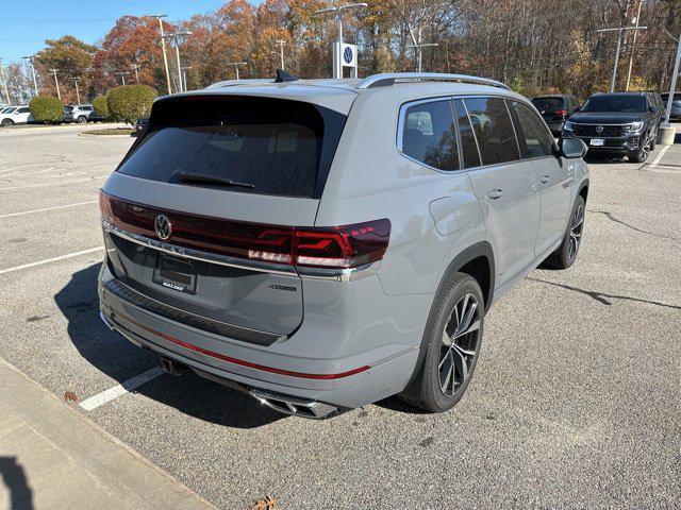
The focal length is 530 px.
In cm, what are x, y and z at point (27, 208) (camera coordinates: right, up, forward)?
(-517, 76, 876)

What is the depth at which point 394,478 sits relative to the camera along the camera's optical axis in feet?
8.30

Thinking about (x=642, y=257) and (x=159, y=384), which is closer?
(x=159, y=384)

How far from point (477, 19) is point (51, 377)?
190ft

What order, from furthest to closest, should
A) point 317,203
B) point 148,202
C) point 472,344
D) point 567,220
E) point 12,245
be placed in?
point 12,245 > point 567,220 > point 472,344 > point 148,202 > point 317,203

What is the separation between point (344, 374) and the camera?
7.34ft

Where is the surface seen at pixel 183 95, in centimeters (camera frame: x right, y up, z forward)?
(-85, 86, 286)

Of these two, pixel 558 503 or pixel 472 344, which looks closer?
pixel 558 503

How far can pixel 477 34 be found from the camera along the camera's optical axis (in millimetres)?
54031

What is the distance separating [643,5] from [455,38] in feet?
55.3

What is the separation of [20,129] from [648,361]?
1853 inches

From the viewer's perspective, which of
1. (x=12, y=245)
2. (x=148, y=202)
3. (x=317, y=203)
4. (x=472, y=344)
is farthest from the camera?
(x=12, y=245)

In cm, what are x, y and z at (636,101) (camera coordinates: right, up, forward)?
(835, 433, 1496)

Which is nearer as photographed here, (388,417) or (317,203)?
(317,203)

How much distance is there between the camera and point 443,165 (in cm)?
288

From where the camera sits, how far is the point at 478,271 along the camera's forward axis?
129 inches

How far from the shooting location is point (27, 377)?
3.36m

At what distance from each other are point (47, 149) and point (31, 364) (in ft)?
69.6

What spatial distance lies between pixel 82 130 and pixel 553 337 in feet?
128

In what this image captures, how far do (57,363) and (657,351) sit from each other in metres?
4.14

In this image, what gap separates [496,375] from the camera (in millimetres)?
3455

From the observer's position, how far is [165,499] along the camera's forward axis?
7.75ft

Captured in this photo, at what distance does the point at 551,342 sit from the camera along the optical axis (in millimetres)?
3889
